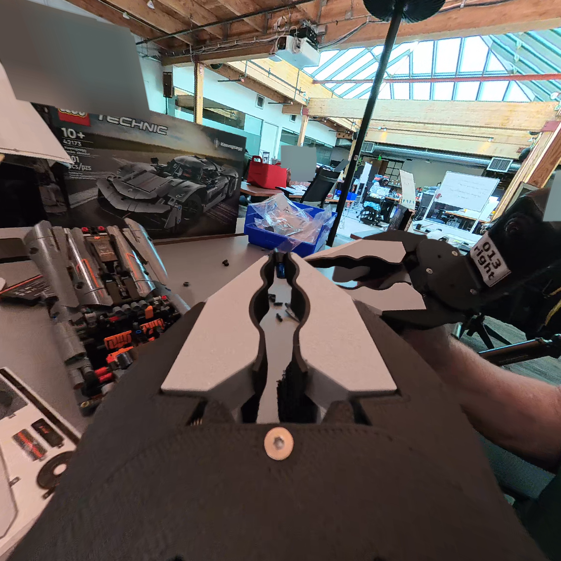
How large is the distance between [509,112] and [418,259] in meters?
7.22

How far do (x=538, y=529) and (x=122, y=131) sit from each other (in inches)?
30.49

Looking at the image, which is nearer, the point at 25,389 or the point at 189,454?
the point at 189,454

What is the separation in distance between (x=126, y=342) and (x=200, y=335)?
0.723ft

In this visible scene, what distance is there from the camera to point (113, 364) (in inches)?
8.25

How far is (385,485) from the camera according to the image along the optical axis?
4.3 cm

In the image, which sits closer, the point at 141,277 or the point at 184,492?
the point at 184,492

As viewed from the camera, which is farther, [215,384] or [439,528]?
[215,384]

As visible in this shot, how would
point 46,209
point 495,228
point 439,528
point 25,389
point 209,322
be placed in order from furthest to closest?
point 46,209 > point 25,389 > point 495,228 > point 209,322 > point 439,528

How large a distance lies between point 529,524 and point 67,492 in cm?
40.9

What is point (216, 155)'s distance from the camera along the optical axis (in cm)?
57.7

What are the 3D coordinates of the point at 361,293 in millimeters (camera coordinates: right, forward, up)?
(66, 191, -11)

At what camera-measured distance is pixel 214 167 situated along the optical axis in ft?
1.93

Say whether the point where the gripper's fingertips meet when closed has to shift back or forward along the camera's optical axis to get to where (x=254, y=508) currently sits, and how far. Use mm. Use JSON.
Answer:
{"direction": "back", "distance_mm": 111}

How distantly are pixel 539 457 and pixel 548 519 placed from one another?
92 millimetres

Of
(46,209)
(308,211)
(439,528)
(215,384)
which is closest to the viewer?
(439,528)

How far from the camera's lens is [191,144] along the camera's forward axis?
526mm

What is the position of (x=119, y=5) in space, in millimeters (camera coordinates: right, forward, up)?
(-3058, 4458, 5200)

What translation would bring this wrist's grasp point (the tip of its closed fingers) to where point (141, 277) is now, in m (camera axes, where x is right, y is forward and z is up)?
(-0.163, 0.124, -0.012)

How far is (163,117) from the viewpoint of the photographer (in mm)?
468

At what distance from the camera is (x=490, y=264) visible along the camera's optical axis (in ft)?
0.64

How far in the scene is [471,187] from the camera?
422.4 cm

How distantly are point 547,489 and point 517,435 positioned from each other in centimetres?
5.7

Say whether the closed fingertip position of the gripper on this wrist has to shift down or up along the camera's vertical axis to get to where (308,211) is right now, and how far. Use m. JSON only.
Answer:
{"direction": "up", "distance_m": 0.204}

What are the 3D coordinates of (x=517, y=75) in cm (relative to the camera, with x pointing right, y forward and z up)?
(415.6, 413.5, 359.6)

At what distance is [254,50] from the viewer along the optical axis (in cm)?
484.8

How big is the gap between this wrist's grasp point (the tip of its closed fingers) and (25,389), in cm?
25.9
